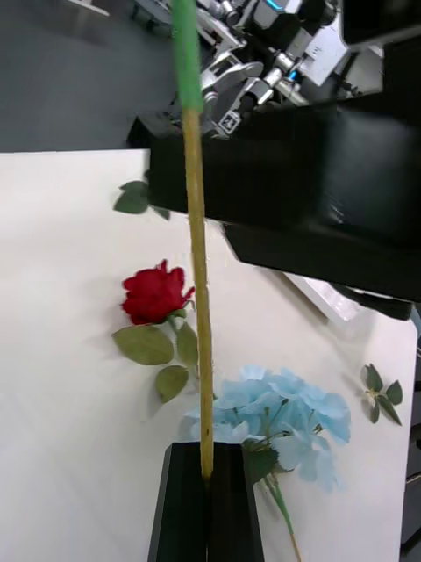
The red flower at pixel (155,293) is more remote from the camera than the point at (17,528) by 14.6 cm.
Of the point at (398,464) and the point at (324,548), the more distant from the viewpoint is the point at (398,464).
The point at (324,41) has a depth from the camera of 249.9 cm.
